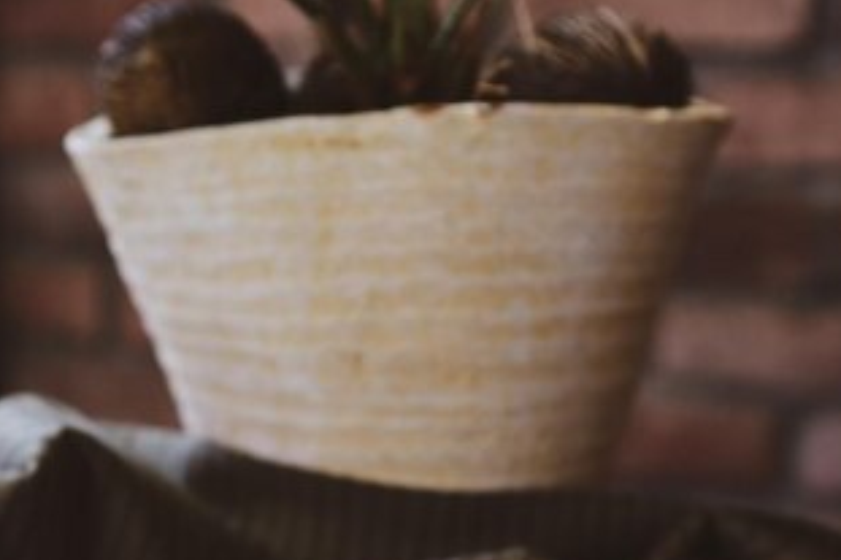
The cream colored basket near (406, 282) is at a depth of 92.3cm.
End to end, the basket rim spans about 23.7cm.
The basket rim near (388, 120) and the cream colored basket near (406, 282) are 6.1cm apart.
